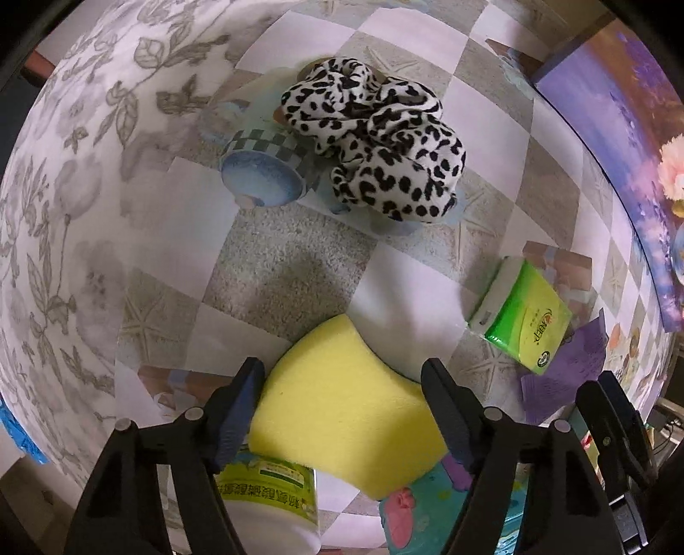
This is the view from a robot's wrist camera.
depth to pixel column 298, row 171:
4.5 inches.
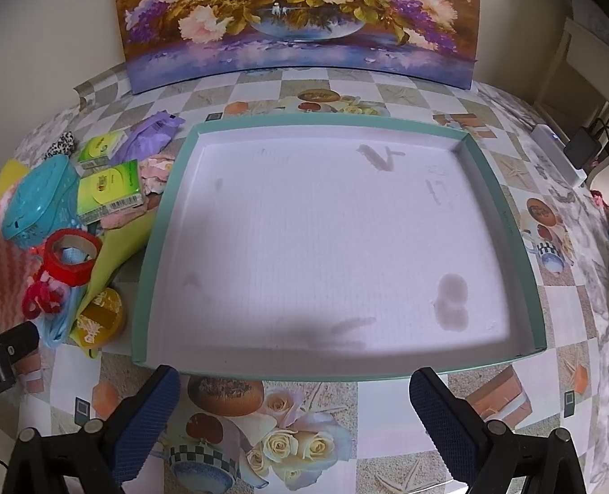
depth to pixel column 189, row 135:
9.5 inches.
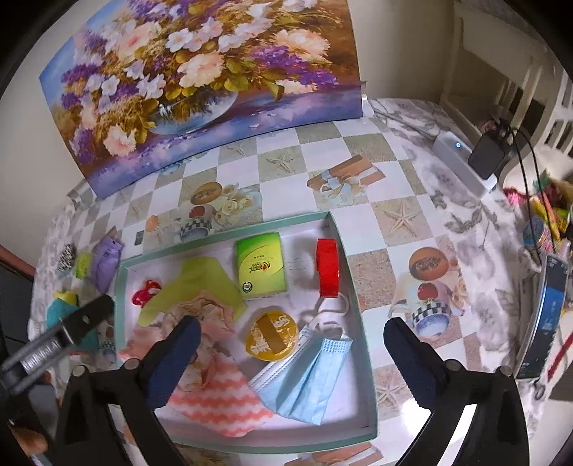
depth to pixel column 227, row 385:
6.7 inches.
